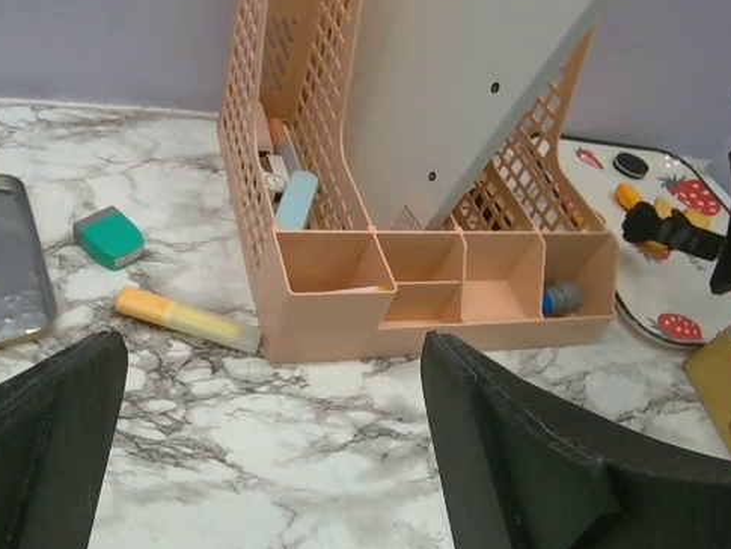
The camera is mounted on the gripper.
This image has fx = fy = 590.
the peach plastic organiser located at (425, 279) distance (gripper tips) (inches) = 15.8
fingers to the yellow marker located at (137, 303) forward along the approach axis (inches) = 7.8
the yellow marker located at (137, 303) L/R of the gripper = left
